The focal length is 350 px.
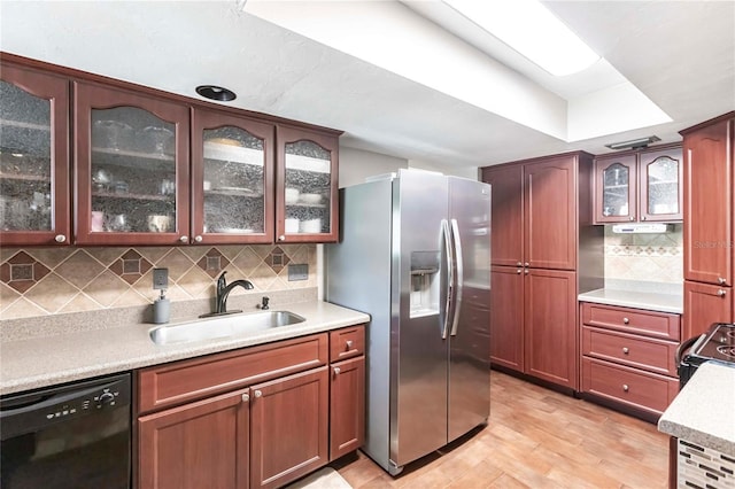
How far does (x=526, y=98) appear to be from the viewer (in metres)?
2.25

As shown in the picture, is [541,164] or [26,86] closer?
[26,86]

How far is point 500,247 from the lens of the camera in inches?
138

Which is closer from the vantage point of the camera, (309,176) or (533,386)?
(309,176)

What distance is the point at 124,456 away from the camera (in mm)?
1402

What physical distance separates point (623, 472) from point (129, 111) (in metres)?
3.32

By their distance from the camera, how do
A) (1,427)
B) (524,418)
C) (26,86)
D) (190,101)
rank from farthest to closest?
1. (524,418)
2. (190,101)
3. (26,86)
4. (1,427)

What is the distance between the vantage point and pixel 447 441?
2.24m

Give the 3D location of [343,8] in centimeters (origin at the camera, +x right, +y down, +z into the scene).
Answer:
(-9, -92, 135)

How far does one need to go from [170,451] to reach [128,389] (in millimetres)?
350

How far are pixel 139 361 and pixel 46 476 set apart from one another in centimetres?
47

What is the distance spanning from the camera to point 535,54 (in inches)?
67.9

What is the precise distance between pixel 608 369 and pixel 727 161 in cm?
169

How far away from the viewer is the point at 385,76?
1555 millimetres

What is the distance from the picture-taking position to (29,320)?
5.41 ft

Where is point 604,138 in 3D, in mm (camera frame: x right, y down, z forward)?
(1733, -776, 2541)

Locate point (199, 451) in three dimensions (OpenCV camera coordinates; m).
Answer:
(-0.76, 0.94, 1.58)

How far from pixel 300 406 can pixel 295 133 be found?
1615 millimetres

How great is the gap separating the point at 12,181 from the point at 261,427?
152 centimetres

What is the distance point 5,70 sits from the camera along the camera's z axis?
1386mm

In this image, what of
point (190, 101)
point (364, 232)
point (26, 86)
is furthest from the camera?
point (364, 232)

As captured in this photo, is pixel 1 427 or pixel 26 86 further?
pixel 26 86

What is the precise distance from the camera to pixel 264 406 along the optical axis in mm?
1760
